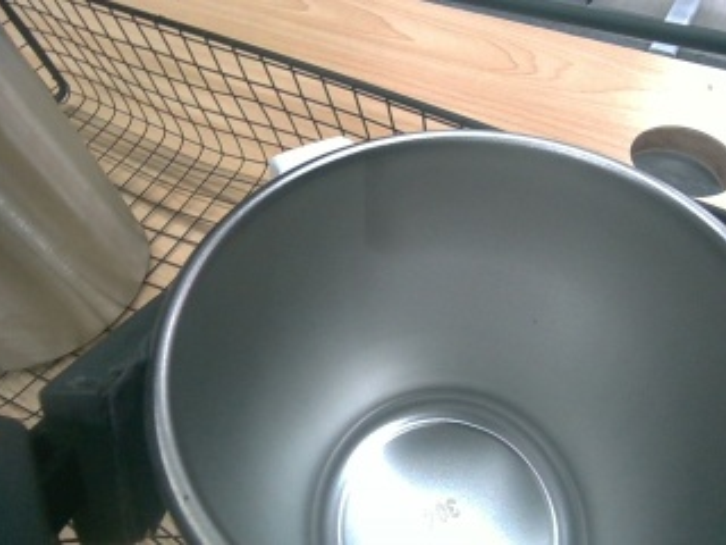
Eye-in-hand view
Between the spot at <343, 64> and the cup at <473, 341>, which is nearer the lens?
cup at <473, 341>
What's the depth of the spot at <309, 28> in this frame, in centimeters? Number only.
33.6
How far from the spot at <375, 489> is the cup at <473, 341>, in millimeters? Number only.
38
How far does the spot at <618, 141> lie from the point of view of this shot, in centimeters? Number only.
24.3
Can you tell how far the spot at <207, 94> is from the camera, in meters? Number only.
0.300
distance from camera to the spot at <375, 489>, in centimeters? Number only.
10.6
